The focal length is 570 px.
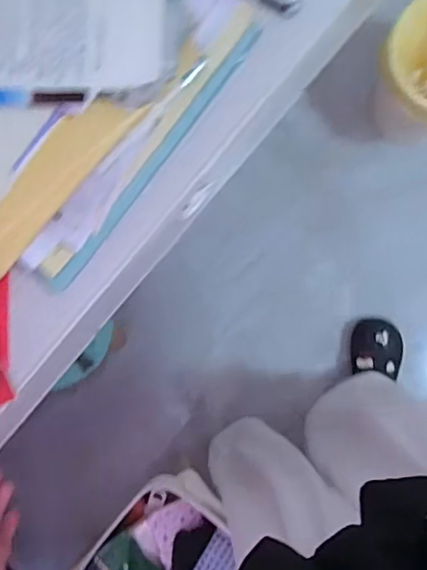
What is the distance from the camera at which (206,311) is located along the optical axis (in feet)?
4.387

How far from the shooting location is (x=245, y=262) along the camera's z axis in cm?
132.2

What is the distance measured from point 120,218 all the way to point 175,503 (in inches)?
19.72

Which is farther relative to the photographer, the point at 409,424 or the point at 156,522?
the point at 156,522

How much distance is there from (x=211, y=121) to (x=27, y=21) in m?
0.214

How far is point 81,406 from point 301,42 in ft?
3.533

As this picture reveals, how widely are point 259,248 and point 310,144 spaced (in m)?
0.259

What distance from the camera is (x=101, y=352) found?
1.201 metres

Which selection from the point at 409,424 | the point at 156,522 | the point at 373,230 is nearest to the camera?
the point at 409,424

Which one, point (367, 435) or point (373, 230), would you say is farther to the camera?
point (373, 230)

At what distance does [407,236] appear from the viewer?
4.941ft

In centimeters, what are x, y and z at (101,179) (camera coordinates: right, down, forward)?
(-12.1, -11.0, 62.5)

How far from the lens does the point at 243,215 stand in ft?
4.286

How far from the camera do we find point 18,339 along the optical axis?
2.069 feet

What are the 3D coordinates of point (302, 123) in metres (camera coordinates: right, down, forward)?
(0.195, -0.349, 1.325)

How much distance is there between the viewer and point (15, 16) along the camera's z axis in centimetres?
61.0

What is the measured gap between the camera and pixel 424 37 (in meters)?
1.223

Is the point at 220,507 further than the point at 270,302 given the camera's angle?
No

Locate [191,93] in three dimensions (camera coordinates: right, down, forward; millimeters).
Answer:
(-25, -201, 640)

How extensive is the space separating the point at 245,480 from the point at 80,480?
0.727 m

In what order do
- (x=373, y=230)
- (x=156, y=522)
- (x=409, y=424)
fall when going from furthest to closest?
(x=373, y=230), (x=156, y=522), (x=409, y=424)

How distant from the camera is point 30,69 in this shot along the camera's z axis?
602 millimetres

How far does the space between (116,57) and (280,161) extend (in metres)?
0.759
